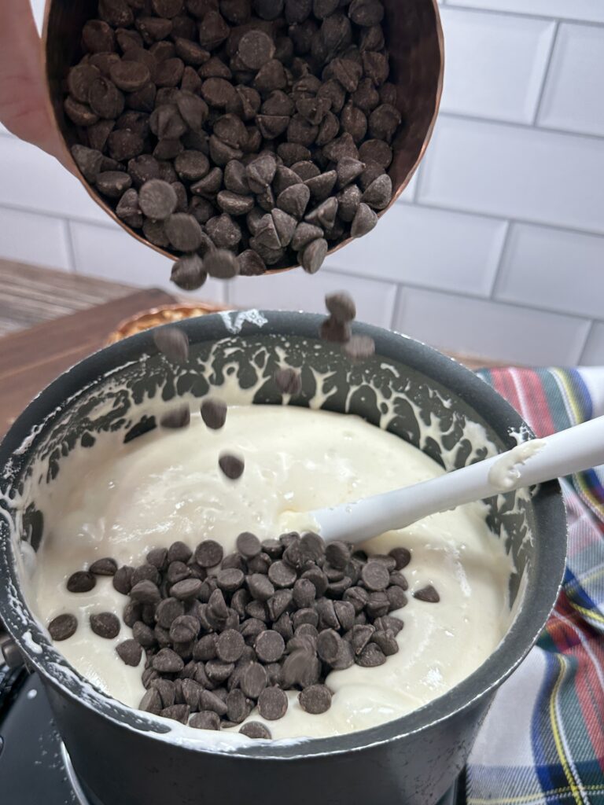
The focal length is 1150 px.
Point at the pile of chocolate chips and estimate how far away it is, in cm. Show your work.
Pixel: (248, 623)
Edge pixels: (56, 638), (436, 600)
Size in pixels = √((436 - 56)² + (638 - 600)²) = 382 px
Actual size ≈ 13.0 cm
Distance from the camera = focal length × actual size / size in pixels = 1150 × 13.0 / 382 = 39.1 cm
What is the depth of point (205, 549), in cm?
41.1
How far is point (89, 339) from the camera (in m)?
0.55
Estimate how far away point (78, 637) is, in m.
0.39
